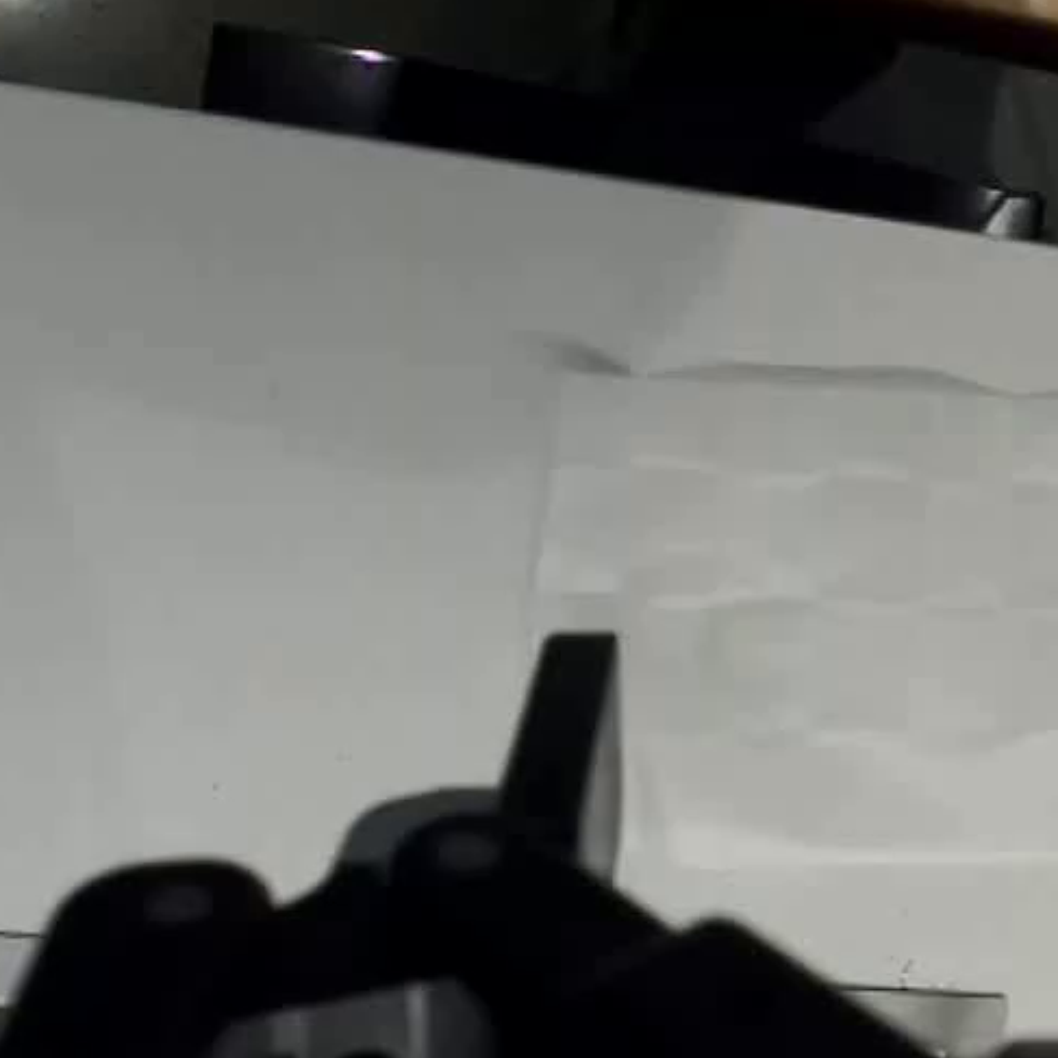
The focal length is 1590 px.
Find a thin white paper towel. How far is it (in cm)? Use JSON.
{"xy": [874, 561], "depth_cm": 42.3}
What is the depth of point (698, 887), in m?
0.42
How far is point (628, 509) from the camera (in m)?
0.41
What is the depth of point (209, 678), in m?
0.40
